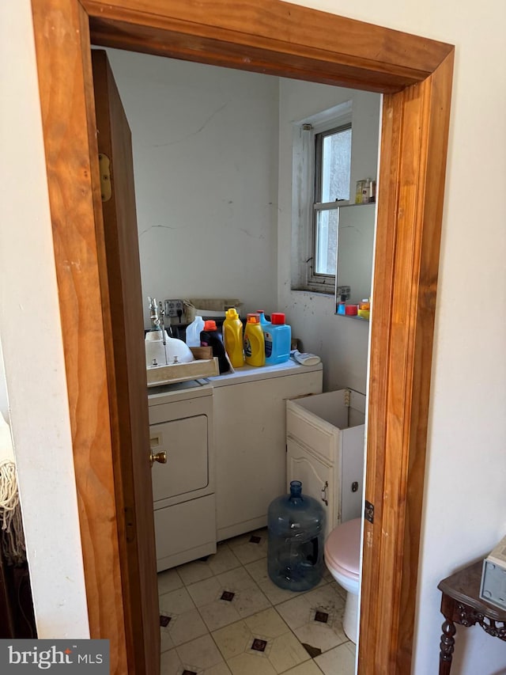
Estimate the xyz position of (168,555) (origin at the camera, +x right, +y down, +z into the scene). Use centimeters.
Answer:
(-39, 100, 214)

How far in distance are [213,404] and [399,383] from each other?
3.81ft

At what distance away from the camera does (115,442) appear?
33.5 inches

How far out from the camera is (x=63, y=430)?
2.62 feet

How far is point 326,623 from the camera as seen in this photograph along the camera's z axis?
1.92 meters

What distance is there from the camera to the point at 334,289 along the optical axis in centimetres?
247

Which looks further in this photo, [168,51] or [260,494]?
[260,494]

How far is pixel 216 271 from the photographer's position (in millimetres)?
2627

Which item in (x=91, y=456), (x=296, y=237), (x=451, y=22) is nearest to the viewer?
(x=91, y=456)

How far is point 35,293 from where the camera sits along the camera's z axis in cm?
74

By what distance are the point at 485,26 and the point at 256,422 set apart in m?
1.74

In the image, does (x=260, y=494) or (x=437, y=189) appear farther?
(x=260, y=494)

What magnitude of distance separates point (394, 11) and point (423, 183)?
334 mm

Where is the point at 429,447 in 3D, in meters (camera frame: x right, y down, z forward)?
(0.45, 0.28, 1.19)

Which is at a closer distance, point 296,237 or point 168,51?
point 168,51

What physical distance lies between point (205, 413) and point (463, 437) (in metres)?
1.16

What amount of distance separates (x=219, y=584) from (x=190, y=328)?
3.96 feet

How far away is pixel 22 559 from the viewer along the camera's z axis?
48.5 inches

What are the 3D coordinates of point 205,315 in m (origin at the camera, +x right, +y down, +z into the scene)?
(-0.26, -0.12, 2.58)

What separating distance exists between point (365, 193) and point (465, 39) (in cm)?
111

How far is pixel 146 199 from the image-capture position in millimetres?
2391

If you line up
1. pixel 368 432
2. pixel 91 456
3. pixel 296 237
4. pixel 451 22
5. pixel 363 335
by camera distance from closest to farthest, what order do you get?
1. pixel 91 456
2. pixel 451 22
3. pixel 368 432
4. pixel 363 335
5. pixel 296 237

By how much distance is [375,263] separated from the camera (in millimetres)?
1151
